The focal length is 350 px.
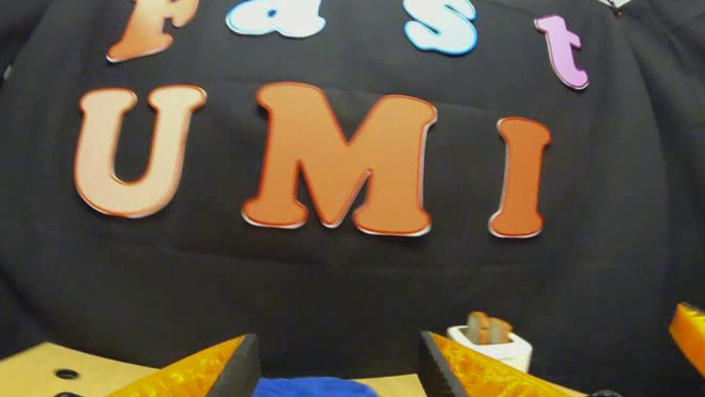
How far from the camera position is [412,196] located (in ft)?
2.166

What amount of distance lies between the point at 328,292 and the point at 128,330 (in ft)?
1.446

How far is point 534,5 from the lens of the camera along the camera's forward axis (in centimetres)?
73.7

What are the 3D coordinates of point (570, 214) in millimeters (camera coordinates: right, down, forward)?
(499, 44, 668)

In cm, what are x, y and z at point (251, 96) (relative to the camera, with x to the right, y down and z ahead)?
(-20.6, -23.9, 65.8)

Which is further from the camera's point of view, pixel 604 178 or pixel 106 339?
pixel 604 178

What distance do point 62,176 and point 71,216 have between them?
0.116 metres

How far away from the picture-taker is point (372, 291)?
637 mm

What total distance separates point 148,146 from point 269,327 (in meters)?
0.495

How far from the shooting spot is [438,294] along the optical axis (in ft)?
2.112

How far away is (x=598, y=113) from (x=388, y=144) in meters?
0.599

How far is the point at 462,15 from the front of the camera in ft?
2.366

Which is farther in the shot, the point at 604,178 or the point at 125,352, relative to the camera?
the point at 604,178

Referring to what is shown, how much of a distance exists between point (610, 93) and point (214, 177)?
102.0 cm

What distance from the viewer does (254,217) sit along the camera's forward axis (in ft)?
2.080

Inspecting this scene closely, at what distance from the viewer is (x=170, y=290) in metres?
0.596

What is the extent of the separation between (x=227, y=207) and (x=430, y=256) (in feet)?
1.348

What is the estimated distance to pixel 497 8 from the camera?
0.728 m

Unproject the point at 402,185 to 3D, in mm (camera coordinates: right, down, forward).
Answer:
(98, -28, 661)

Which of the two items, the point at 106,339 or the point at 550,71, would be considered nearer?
the point at 106,339

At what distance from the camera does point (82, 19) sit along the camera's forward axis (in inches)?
24.44
